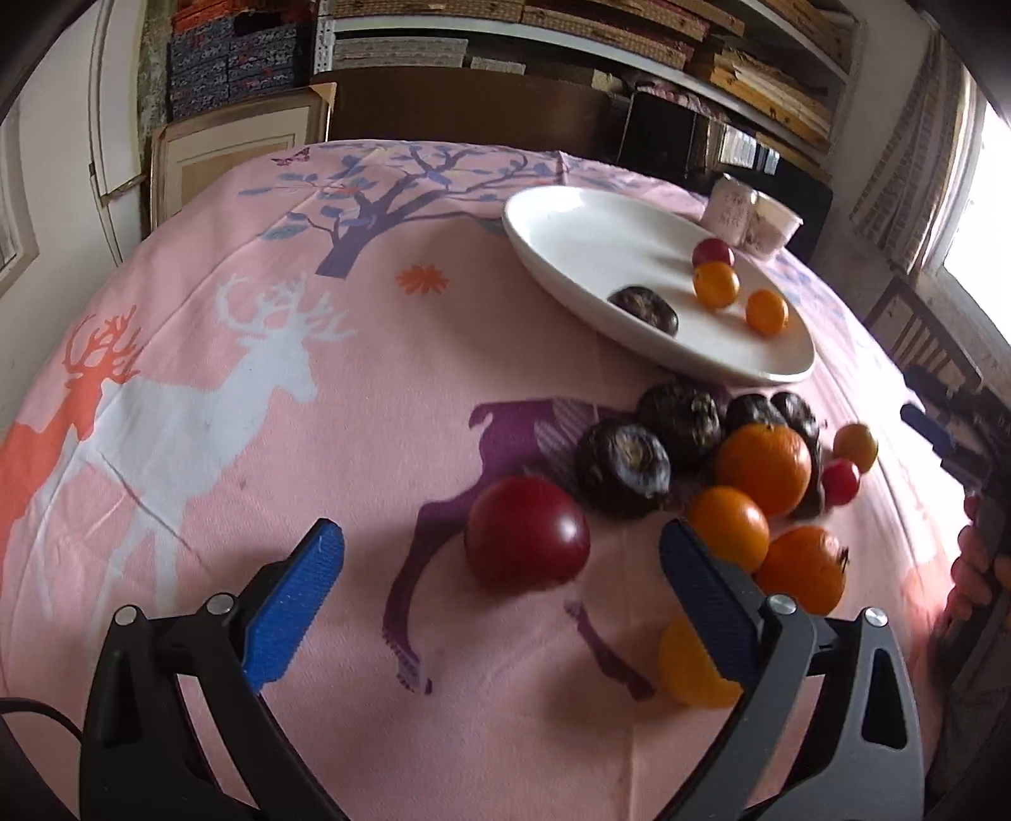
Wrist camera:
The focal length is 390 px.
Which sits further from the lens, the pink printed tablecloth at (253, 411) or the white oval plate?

The white oval plate lies farther out.

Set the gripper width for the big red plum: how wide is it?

37 mm, roughly.

